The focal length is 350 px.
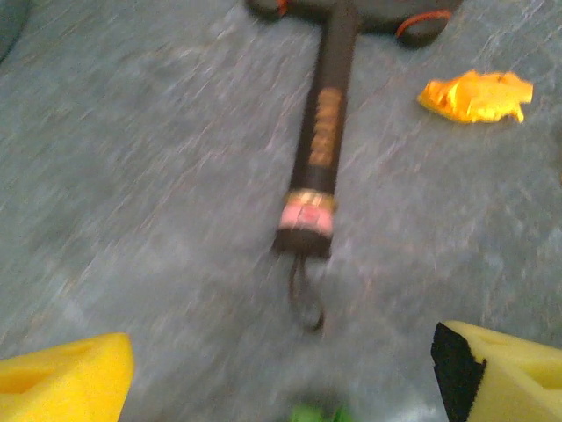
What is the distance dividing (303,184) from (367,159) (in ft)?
0.163

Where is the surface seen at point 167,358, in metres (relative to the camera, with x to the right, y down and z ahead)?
(-0.060, 0.080, 0.188)

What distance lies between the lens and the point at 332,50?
0.190 meters

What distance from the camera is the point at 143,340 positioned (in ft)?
0.621

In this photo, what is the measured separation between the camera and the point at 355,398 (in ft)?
0.614

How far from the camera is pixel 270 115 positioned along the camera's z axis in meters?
0.204

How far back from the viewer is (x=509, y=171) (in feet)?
0.661

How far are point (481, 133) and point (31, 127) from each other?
0.875 ft

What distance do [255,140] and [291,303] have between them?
0.096 meters

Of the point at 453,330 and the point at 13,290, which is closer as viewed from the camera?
the point at 453,330

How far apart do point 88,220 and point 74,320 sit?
5.6 cm

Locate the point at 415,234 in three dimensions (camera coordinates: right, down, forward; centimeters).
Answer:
(8.0, 1.3, 19.7)

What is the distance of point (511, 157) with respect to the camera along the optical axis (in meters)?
0.202

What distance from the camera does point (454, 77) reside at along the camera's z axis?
0.207 m

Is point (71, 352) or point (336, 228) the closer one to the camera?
point (71, 352)

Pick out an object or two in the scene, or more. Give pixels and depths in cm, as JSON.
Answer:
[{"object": "orange scrap", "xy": [477, 95], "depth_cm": 18.4}, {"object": "dark brush", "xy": [320, 132], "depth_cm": 18.1}]

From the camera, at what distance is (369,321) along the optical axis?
192 mm
